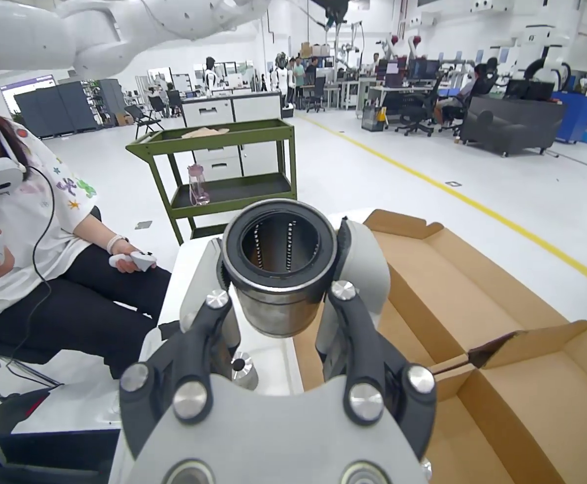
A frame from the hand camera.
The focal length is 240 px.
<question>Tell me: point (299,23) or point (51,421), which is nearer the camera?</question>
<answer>Point (51,421).</answer>
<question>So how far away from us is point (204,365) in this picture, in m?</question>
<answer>0.07 m.</answer>
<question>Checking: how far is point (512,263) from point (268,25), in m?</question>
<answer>5.97 m.</answer>
